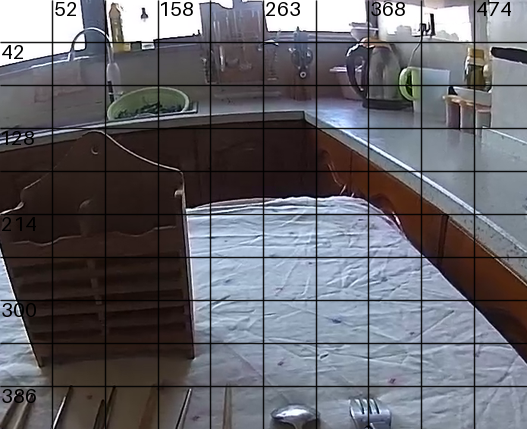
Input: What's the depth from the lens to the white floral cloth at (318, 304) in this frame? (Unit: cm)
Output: approx. 45.6 centimetres
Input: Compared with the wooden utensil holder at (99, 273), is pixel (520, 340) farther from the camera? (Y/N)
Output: Y
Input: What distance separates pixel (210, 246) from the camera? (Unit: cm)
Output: approx. 60.4 centimetres
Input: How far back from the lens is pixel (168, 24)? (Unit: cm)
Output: approx. 206.5 centimetres
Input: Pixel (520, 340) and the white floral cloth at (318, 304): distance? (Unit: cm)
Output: approx. 25.2 centimetres
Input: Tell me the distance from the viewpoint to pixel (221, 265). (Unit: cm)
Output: approx. 54.4 centimetres
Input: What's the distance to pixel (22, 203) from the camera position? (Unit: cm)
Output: approx. 37.1 centimetres
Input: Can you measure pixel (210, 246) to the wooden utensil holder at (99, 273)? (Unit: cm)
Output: approx. 26.8 centimetres
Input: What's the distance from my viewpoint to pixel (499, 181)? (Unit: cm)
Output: approx. 70.9 centimetres
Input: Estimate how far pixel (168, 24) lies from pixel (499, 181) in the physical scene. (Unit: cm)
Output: approx. 178.9 centimetres
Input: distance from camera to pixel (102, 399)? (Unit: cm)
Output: approx. 32.3 centimetres
